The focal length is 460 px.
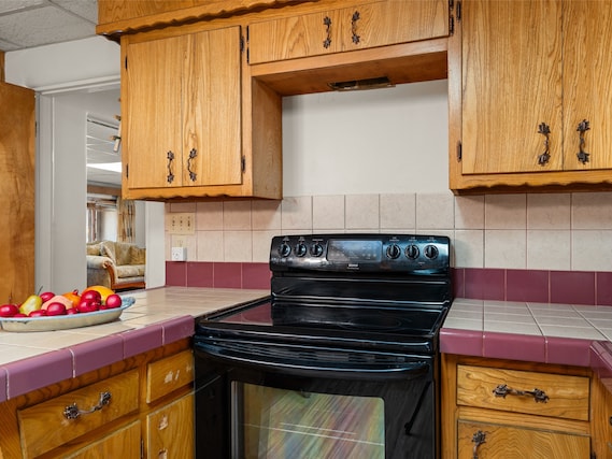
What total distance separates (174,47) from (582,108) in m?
1.52

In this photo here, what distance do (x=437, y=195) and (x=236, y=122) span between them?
86 cm

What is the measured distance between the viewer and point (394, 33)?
1596 mm

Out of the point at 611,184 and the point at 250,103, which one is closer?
the point at 611,184

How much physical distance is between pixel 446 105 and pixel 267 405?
4.37 feet

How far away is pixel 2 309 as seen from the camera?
1.28 m

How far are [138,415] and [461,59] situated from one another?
148 cm

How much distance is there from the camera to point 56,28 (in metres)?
2.48

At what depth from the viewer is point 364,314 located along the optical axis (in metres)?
1.60

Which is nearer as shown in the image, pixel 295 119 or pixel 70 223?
pixel 295 119

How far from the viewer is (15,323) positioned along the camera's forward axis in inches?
48.9

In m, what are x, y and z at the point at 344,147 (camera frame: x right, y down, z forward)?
(0.17, -0.36, 2.03)

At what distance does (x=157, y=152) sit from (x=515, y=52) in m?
1.40

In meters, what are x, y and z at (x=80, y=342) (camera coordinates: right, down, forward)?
(-0.54, 0.27, 1.13)

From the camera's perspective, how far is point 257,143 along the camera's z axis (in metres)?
1.89

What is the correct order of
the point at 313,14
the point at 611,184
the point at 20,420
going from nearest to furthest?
the point at 20,420 < the point at 611,184 < the point at 313,14

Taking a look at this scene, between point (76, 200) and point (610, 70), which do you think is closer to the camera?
point (610, 70)

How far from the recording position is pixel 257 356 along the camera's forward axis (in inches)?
53.2

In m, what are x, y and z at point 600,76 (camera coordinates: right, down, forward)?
(0.89, -0.46, 1.38)

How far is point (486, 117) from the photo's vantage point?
1491 millimetres

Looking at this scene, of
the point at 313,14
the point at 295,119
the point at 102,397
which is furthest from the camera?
the point at 295,119

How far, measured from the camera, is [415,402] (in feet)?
3.99

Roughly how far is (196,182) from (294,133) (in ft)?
1.68
